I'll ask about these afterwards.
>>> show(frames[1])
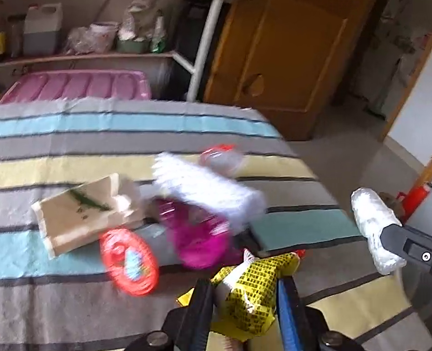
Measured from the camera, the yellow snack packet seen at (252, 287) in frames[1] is 11 cm away.
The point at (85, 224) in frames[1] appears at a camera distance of 19 cm.
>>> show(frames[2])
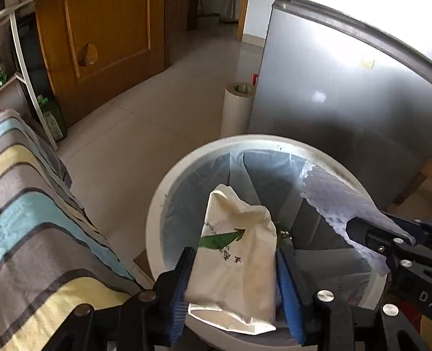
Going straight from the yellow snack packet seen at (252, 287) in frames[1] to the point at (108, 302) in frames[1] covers 11 cm.
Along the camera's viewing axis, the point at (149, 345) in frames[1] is 7 cm out.
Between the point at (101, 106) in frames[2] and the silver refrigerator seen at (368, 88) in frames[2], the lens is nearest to the silver refrigerator seen at (368, 88) in frames[2].
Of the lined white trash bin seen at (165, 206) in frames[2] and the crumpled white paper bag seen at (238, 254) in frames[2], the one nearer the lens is the crumpled white paper bag.
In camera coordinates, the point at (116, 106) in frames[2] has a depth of 114 cm.
